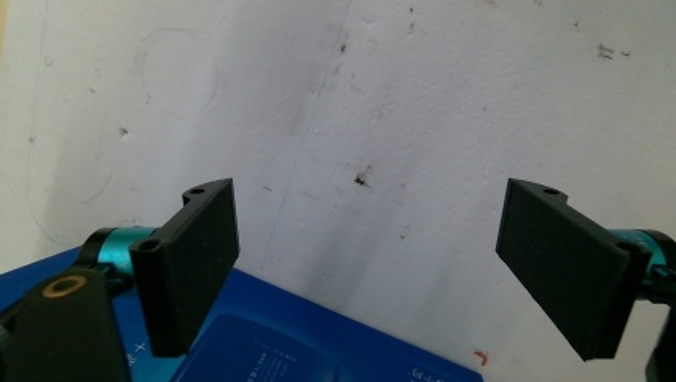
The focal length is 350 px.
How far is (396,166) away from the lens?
203 mm

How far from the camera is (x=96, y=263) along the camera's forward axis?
0.073 metres

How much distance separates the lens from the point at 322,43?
0.196 metres

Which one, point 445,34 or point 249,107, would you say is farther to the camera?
point 249,107

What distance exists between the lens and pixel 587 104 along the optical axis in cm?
18.4

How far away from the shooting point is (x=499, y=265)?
0.205 m

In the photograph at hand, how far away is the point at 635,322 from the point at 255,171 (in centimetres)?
24.2

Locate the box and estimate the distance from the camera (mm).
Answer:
(319, 341), 188 mm

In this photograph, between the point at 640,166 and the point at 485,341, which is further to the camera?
the point at 485,341

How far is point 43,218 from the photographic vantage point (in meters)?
0.241

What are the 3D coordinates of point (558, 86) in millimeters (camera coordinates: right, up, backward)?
(118, 56, -184)

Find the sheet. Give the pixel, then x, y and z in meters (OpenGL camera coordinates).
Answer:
(399, 102), at (0.035, 0.050, -0.196)

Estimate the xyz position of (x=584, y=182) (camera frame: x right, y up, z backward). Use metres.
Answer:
(0.137, 0.005, -0.191)

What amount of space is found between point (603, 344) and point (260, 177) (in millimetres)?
182

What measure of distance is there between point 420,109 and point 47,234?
0.269 metres

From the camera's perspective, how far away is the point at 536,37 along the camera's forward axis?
0.181 metres

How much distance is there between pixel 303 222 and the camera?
216 millimetres

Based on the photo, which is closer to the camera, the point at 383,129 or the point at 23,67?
the point at 383,129

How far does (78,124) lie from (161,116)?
60 millimetres
